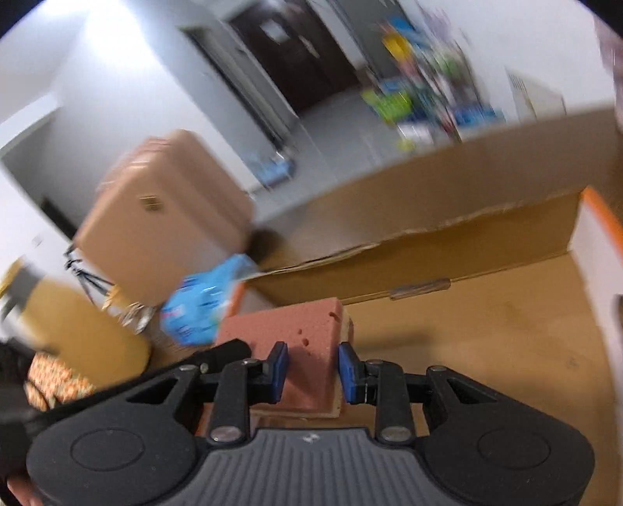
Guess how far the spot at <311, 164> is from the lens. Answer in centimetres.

258.6 centimetres

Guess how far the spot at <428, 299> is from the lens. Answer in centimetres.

24.3 centimetres

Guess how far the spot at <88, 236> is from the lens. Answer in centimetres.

38.3 centimetres

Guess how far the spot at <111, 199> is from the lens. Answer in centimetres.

33.5 centimetres

